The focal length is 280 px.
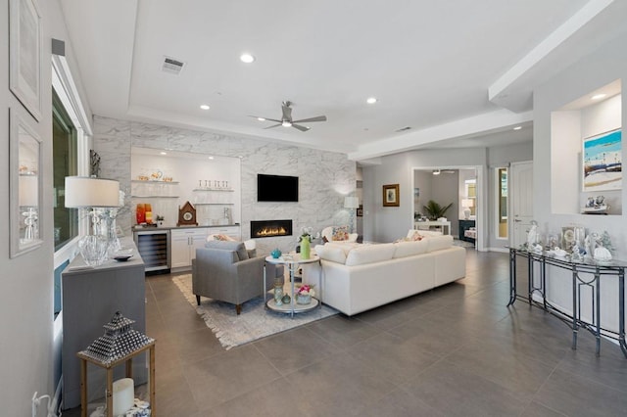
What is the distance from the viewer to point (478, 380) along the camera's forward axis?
85.0 inches

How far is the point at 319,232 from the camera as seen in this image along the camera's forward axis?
26.0 ft

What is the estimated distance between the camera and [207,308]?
3664 mm

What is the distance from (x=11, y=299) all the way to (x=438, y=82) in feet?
15.6

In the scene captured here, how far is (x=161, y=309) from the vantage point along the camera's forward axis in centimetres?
365

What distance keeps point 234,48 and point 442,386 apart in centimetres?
383

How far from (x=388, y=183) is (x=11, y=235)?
9011 millimetres

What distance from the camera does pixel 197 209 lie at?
660cm

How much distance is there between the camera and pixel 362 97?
15.1ft

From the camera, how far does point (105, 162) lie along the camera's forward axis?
16.3 ft

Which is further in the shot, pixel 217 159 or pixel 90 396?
pixel 217 159

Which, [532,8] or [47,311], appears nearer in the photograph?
[47,311]

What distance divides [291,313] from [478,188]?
737cm

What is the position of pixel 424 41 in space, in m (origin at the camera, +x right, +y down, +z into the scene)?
(1.20, -1.80, 3.00)

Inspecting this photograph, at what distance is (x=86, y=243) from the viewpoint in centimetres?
206

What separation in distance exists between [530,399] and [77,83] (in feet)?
16.9

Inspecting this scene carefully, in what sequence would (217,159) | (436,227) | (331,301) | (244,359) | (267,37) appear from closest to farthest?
(244,359) → (267,37) → (331,301) → (217,159) → (436,227)

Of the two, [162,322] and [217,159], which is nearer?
[162,322]

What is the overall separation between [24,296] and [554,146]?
5.04 meters

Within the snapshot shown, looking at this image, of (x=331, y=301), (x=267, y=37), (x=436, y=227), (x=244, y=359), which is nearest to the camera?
(x=244, y=359)

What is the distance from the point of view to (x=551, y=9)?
2.49m

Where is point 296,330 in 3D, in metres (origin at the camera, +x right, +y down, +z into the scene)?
(-0.19, 1.34, 3.04)

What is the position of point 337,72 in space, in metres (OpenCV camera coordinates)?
(0.32, -1.82, 3.73)
